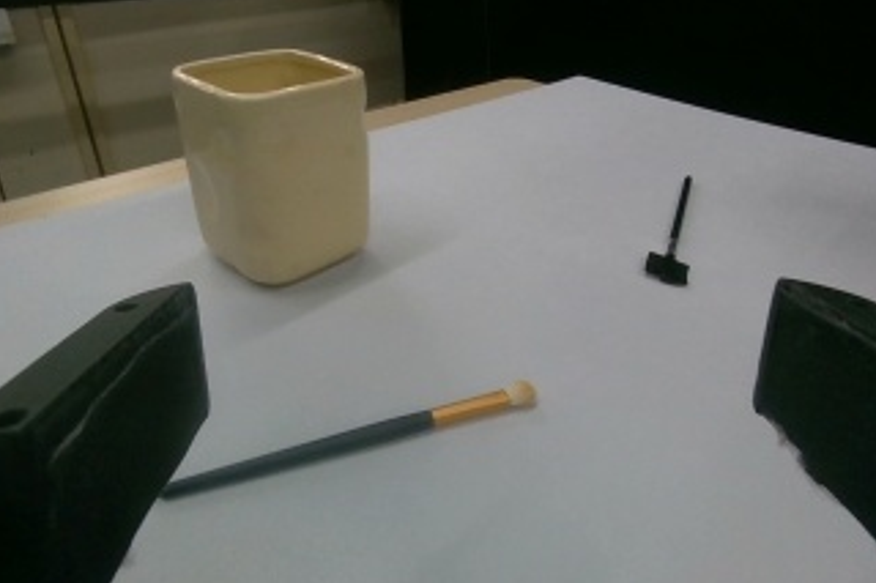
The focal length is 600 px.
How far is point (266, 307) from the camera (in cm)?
31.8
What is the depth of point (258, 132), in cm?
27.9
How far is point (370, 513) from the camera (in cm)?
21.3
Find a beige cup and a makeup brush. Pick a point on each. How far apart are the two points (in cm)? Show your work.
Beige cup: at (269, 105), depth ≈ 27.6 cm
Makeup brush: at (516, 395), depth ≈ 25.8 cm
Gap across the image ≈ 17.2 cm
Depth gap = 27.6 − 25.8 = 1.8 cm
Distance = √(gap across the image² + depth gap²) = √(17.2² + 1.8²) = 17.3 cm
